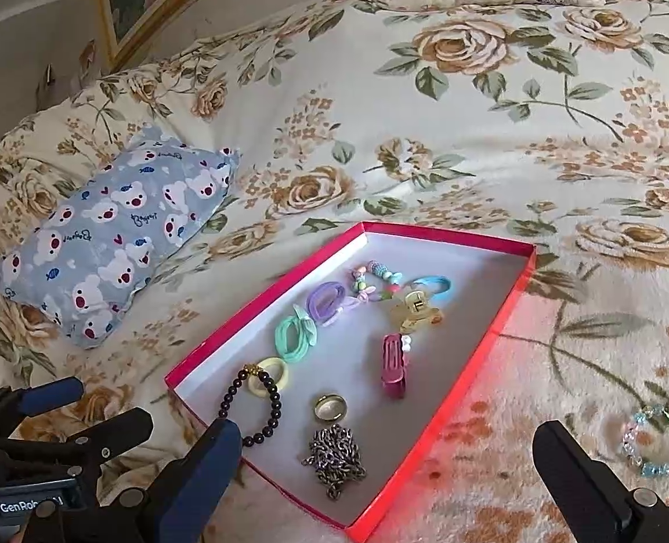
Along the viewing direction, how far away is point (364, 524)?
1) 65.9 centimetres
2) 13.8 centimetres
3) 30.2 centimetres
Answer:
2
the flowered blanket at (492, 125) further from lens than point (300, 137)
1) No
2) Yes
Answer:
1
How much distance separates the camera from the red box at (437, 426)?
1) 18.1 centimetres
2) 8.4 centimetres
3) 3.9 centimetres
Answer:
1
